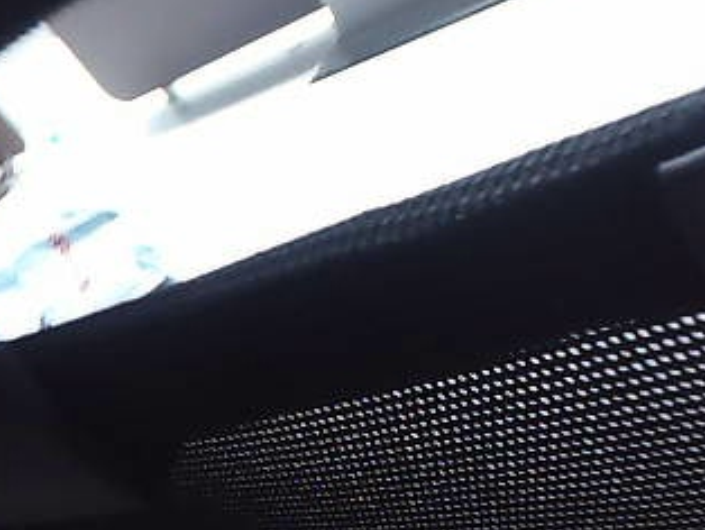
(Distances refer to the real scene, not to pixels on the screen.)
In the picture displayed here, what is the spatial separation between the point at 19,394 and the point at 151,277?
682 mm

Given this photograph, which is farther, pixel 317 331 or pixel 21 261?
pixel 21 261

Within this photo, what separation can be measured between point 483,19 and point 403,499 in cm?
75.1

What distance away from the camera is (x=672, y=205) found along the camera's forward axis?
0.162 m

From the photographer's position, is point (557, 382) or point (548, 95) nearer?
point (557, 382)

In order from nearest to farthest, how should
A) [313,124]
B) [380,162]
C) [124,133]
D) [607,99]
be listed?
[607,99]
[380,162]
[313,124]
[124,133]

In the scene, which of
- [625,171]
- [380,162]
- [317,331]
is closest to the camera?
[625,171]

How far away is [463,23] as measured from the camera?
3.217 ft

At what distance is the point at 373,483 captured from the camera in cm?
26.7

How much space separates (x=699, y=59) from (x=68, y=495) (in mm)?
551

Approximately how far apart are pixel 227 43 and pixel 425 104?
50.3cm

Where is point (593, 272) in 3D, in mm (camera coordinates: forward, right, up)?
(177, 41, -1)

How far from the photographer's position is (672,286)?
177 mm

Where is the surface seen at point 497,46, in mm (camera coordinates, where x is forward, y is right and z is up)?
(887, 122, 185)

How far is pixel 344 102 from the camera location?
3.301 feet

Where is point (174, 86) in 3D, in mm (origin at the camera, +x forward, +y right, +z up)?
(1491, -259, 258)

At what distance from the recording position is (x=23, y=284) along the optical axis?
39.73 inches

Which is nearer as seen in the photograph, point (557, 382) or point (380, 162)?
point (557, 382)

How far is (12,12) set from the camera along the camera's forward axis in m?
0.193

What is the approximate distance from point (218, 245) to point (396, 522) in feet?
2.076

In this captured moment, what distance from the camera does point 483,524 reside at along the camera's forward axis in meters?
0.278

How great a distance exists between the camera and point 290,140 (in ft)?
3.317
